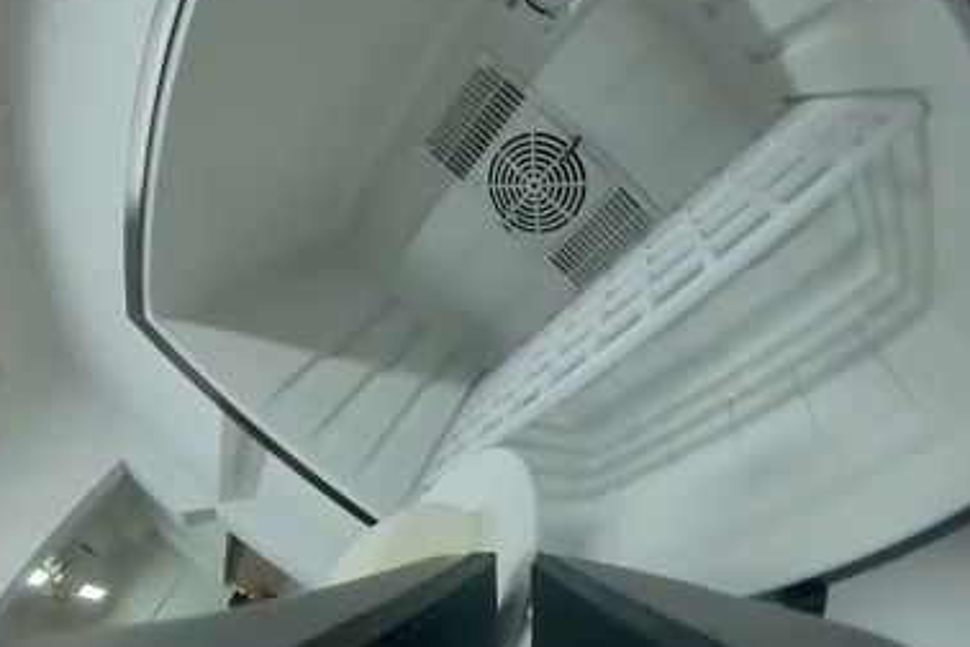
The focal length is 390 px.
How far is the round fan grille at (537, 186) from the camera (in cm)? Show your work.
Physical size ≈ 8.1 cm
Edge pixels: (537, 132), (537, 232)
Size in the image = 232 - 132 = 100 px
Depth = focal length * physical size / size in the image = 390 * 8.1 / 100 = 31.6 cm
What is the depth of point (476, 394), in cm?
35.4
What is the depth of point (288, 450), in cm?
24.1
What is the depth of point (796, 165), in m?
0.139
